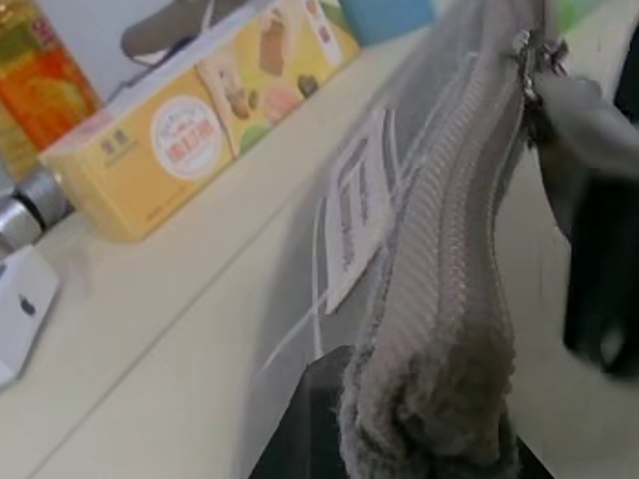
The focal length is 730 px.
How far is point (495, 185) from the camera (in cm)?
7.6
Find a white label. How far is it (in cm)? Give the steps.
Location: (185, 130)
Edges: (187, 95), (187, 180)
Size in the image = 180 - 95 = 85 px
Physical size: about 4.9 cm
Distance from the camera = focal length * physical size / size in the image = 730 * 4.9 / 85 = 42.1 cm
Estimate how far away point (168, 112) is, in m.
0.413
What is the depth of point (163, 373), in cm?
27.2
